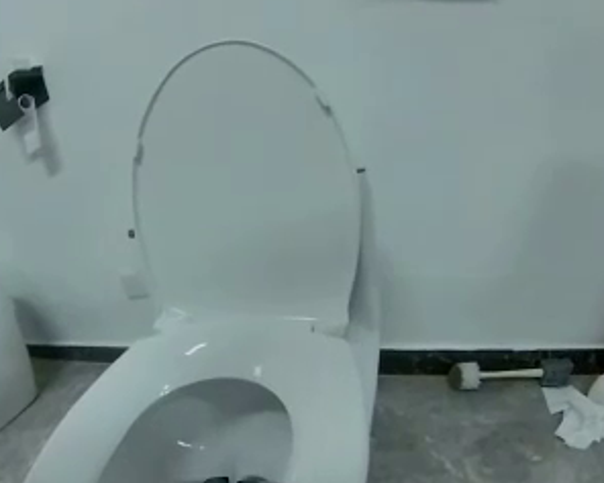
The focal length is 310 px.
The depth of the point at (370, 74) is 65.9 cm.
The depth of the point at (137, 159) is 46.3 cm.
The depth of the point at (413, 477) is 54.3 cm.
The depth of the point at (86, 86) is 72.5 cm.
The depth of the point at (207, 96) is 43.8 cm.
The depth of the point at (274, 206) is 44.1 cm.
